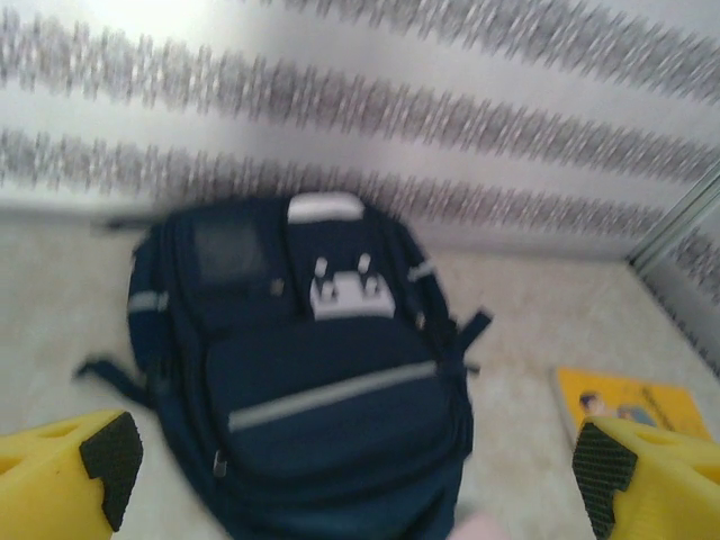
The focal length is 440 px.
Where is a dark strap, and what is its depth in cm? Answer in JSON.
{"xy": [104, 368], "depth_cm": 45.1}
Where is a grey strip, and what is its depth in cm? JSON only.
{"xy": [243, 419], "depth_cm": 38.9}
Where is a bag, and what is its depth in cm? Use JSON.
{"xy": [298, 345], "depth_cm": 45.7}
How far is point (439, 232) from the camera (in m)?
0.75
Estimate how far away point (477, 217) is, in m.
0.74
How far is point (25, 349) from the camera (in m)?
0.45
